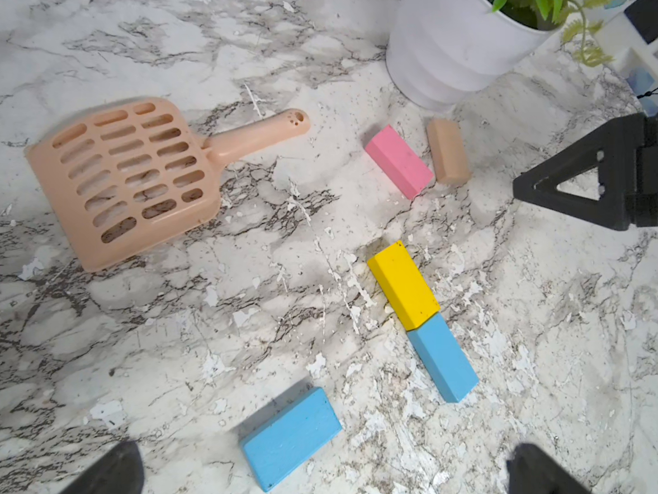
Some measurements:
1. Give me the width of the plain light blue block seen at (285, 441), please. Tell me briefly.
I'd say 3.1 cm.
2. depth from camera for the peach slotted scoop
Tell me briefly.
23.3 cm.
